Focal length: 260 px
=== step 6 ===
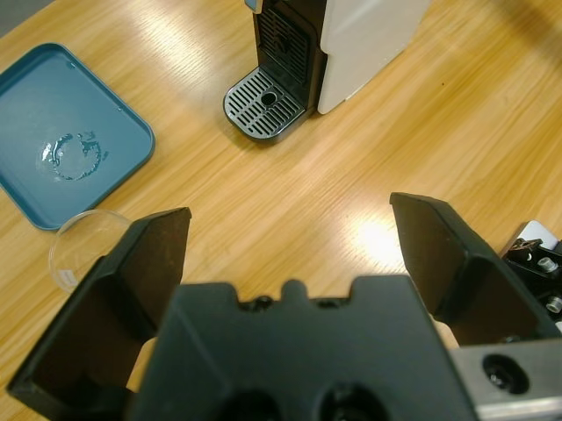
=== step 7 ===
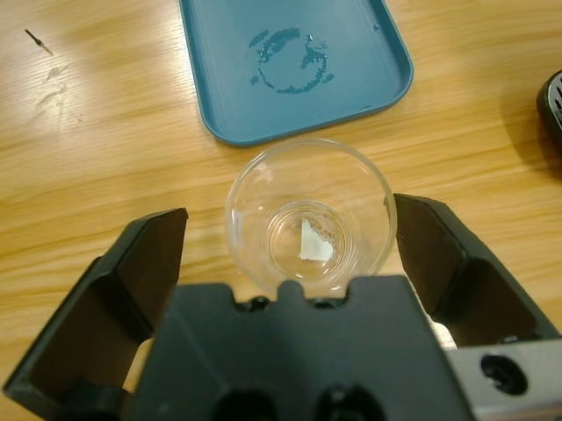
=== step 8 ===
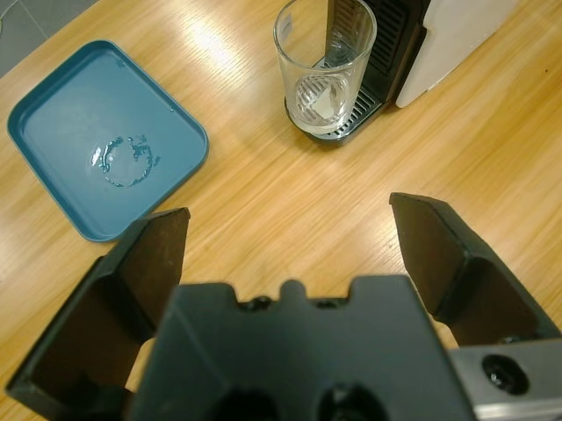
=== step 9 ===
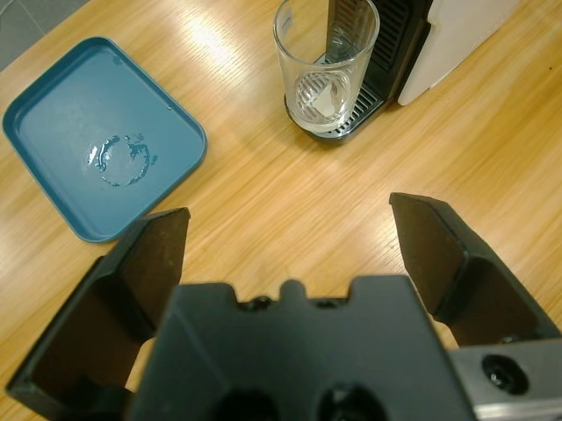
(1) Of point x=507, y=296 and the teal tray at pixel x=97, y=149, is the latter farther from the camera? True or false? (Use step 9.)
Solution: true
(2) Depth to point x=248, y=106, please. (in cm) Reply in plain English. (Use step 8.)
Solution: From the look of it, point x=248, y=106 is 30.0 cm from the camera.
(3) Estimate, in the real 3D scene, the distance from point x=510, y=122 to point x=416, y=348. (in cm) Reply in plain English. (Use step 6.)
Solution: Point x=510, y=122 and point x=416, y=348 are 44.6 cm apart.
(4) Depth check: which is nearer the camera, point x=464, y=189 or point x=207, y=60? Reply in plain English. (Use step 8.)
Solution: The nearer to the camera, of point x=464, y=189 and point x=207, y=60, is point x=464, y=189.
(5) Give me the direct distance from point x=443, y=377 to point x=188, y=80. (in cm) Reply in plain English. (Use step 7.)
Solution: The distance from point x=443, y=377 to point x=188, y=80 is 26.5 cm.
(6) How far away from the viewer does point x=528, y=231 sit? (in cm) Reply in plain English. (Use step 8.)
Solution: From the lens, point x=528, y=231 is about 24.7 cm away.
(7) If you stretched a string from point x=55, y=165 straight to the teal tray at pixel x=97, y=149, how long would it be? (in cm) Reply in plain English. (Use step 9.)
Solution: Between point x=55, y=165 and the teal tray at pixel x=97, y=149, the distance is 5.3 cm.
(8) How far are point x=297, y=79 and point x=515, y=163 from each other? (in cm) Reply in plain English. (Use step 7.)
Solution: Straight-line distance, point x=297, y=79 to point x=515, y=163: 18.0 cm.
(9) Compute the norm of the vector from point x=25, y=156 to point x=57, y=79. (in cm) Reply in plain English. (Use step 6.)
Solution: Point x=25, y=156 and point x=57, y=79 are 11.2 cm apart.
